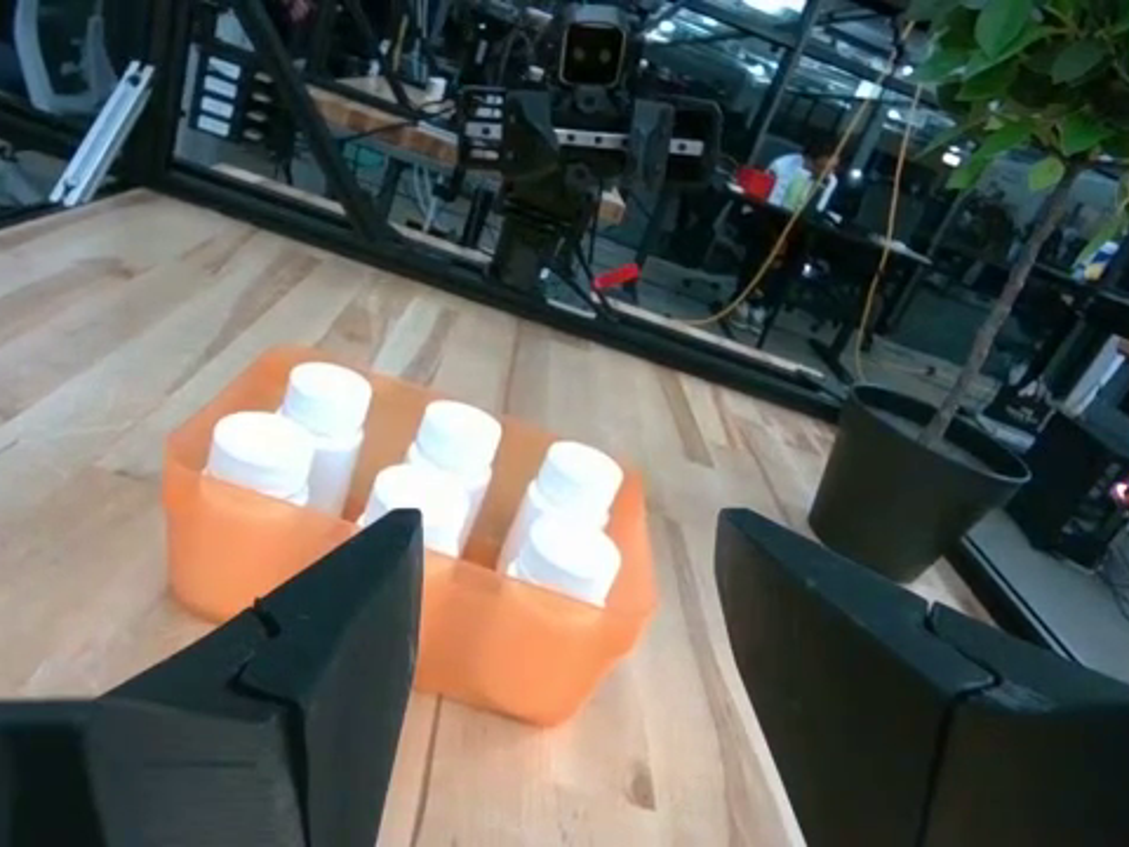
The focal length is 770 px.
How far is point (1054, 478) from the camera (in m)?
3.322
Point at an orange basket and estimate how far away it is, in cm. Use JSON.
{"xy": [523, 648], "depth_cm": 27.2}
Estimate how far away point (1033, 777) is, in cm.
4.9
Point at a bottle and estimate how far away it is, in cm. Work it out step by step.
Location: (262, 455)
Edge pixels: (212, 435), (308, 467)
Size in the image = √((308 − 212)² + (467 − 435)²) = 101 px
Real size ≈ 3.4 cm
Distance from the camera = focal length × real size / size in the image = 770 × 3.4 / 101 = 25.9 cm
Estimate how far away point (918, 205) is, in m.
4.133
